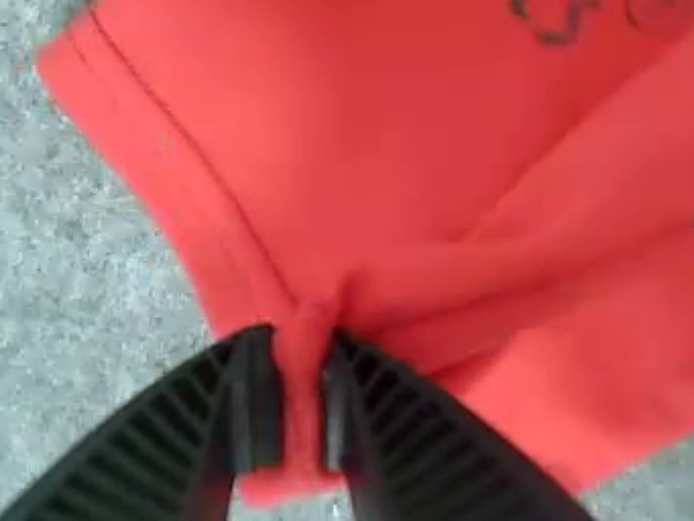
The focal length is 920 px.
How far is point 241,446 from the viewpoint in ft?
0.399

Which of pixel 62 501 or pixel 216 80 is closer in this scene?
pixel 62 501

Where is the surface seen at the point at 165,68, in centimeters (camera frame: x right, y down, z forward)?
(-3.3, -3.5, 16.6)

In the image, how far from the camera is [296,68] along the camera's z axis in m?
0.169

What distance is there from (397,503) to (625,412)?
0.091m

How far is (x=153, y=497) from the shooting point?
0.324 ft

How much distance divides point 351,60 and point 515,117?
3.2 centimetres

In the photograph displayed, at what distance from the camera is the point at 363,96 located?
170mm

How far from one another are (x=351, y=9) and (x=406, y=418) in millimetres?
84

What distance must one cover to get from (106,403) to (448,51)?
11.1cm

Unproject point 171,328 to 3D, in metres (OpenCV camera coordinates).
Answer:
(-0.038, 0.015, 0.201)

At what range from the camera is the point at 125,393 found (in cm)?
21.0

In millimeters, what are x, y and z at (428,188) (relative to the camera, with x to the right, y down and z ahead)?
(15, -13, 172)

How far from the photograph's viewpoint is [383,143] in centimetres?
17.2

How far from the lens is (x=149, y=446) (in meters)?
0.106

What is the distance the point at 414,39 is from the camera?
0.542ft

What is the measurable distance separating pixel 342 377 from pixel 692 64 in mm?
83

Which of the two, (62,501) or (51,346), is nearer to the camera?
(62,501)

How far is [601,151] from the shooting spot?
15.9 cm

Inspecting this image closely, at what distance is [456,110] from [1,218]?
9.7cm

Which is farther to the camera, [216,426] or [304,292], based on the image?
[304,292]
